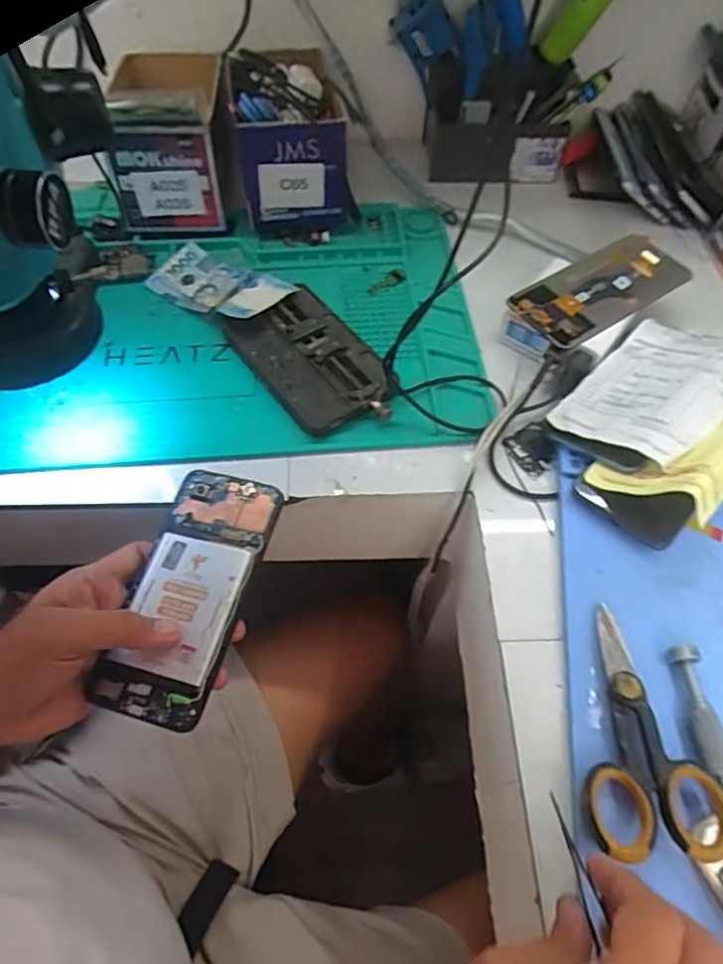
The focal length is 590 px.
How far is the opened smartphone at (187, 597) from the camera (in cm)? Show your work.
Edge pixels: (232, 476), (137, 720)
Real size parallel to the image plane ≈ 16.8 cm
Size in pixels = sqrt((232 - 137)^2 + (720 - 476)^2) = 262 px
Distance = focal length * real size / size in pixels = 590 * 16.8 / 262 = 37.8 cm
